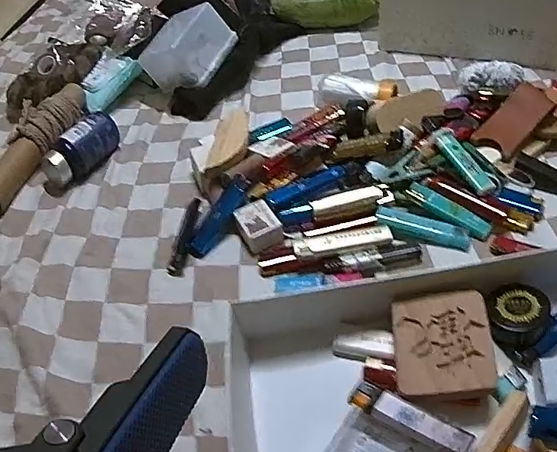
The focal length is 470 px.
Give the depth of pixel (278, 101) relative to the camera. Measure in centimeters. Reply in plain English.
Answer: Somewhere near 55.6cm.
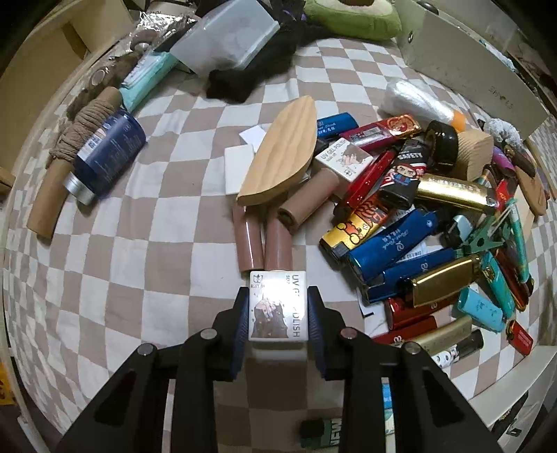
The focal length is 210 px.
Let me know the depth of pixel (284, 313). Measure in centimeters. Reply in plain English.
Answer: About 10.1cm from the camera.
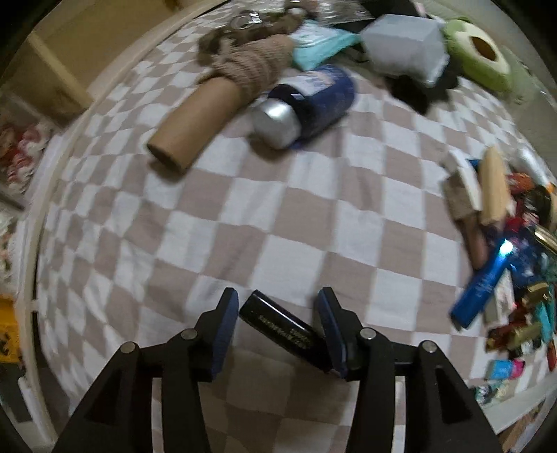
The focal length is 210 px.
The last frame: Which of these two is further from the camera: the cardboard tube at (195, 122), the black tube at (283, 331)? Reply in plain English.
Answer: The cardboard tube is more distant.
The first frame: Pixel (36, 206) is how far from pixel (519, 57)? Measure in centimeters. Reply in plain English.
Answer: 63.0cm
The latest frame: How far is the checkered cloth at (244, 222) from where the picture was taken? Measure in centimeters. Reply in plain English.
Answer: Approximately 14.1cm.
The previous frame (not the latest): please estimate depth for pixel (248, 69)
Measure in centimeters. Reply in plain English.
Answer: 17.1cm or so.
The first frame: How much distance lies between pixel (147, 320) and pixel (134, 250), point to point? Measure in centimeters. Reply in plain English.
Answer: That's roughly 7.9cm.
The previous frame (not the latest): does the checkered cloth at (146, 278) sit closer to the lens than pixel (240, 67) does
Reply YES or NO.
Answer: YES.
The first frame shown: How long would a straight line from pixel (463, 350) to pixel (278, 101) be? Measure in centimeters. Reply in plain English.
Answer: Somewhere around 38.2cm.
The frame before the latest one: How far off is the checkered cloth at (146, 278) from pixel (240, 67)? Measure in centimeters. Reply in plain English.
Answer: Just about 21.6cm.
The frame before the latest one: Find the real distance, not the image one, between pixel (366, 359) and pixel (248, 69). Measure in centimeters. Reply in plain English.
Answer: Around 25.2cm, point to point.
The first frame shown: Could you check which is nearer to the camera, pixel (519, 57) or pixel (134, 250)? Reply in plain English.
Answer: It's pixel (134, 250).
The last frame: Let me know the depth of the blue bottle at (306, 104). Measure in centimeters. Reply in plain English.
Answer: Approximately 12.5cm.
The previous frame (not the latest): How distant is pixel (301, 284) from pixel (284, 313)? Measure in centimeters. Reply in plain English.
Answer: Best guess: 1.8cm.
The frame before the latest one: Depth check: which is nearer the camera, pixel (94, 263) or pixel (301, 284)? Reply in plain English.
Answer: Pixel (301, 284), it seems.
